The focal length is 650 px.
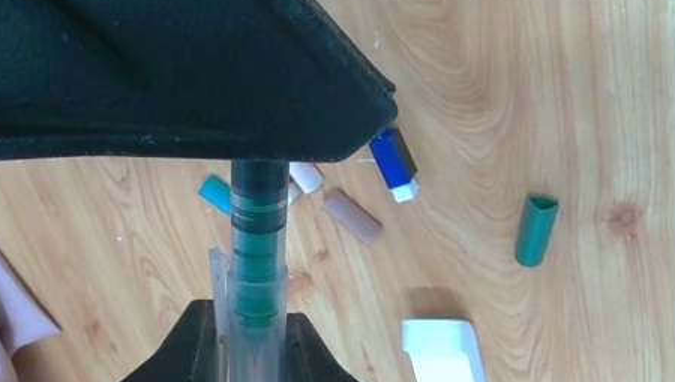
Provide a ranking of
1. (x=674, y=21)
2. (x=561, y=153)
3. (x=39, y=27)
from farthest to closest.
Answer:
(x=561, y=153) > (x=674, y=21) > (x=39, y=27)

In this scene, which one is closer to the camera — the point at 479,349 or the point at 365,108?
the point at 365,108

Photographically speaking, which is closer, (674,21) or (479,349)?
(674,21)

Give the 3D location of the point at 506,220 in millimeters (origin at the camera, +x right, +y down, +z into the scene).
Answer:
(74, 14, 300)

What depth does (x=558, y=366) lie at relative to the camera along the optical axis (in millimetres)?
324

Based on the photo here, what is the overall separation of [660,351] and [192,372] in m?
0.266

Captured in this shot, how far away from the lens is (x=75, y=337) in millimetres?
461

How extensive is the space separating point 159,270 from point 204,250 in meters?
0.042

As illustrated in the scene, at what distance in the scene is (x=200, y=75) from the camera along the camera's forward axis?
8.8cm

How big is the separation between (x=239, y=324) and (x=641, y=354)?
249 millimetres

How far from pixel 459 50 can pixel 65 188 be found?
0.844 feet

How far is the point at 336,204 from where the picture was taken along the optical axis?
0.314m

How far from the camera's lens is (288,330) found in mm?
120

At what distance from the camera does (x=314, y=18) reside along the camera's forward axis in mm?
87

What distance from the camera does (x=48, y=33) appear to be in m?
0.080

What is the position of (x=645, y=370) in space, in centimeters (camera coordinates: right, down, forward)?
(13.9, 8.2, 30.8)

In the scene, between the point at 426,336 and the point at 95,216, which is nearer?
the point at 426,336

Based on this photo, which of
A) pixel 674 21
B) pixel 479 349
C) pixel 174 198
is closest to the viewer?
pixel 674 21

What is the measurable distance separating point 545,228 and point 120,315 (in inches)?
11.28

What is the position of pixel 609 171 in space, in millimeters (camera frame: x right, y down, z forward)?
(107, -7, 275)

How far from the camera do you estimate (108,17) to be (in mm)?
81

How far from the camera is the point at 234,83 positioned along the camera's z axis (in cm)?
8.9

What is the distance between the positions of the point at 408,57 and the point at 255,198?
0.190 meters
